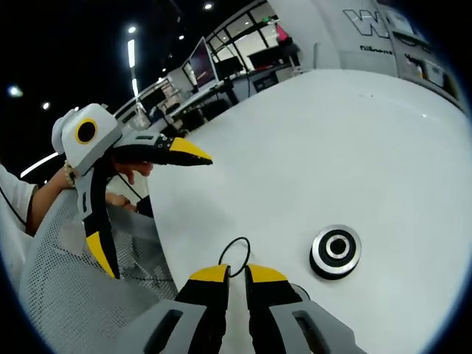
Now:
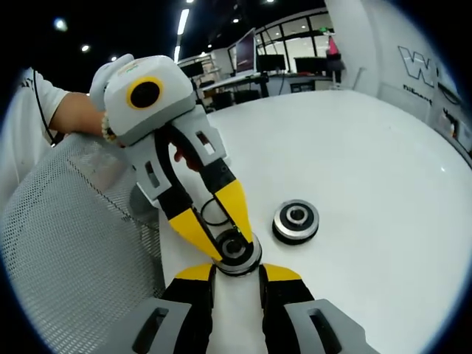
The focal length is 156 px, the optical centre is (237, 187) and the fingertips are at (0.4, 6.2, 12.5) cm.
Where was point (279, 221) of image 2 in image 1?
[319, 257]
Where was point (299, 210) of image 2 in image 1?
[339, 240]
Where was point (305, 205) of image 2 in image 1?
[343, 230]
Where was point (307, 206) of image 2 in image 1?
[345, 232]
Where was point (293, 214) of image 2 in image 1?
[334, 247]
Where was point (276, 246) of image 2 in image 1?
[318, 282]
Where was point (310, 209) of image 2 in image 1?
[350, 234]
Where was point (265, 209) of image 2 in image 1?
[296, 242]
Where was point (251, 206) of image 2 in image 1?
[277, 244]
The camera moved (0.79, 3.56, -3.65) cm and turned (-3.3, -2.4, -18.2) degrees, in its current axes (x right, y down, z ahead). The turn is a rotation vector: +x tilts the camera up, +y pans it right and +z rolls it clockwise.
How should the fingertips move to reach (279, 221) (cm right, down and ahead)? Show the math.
Match in image 1: (319, 257)
Lens distortion: too large to triangulate
Estimated depth: about 13.1 cm
Right of the camera: about 3.7 cm
Down from the camera: about 2.9 cm
From the fingertips = (right, down, depth) - fingertips = (3.7, 2.9, 13.1) - (0.4, 6.2, 12.5) = (3.3, -3.3, 0.6) cm
Would the fingertips close on that exact spot? no
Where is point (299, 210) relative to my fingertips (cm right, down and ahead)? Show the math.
Match in image 1: (339, 240)
Lens distortion: too large to triangulate
Estimated depth: about 13.2 cm
Right of the camera: about 5.6 cm
Down from the camera: about 2.0 cm
From the fingertips = (right, down, depth) - fingertips = (5.6, 2.0, 13.2) - (0.4, 6.2, 12.5) = (5.2, -4.2, 0.7) cm
Would the fingertips close on that exact spot? no
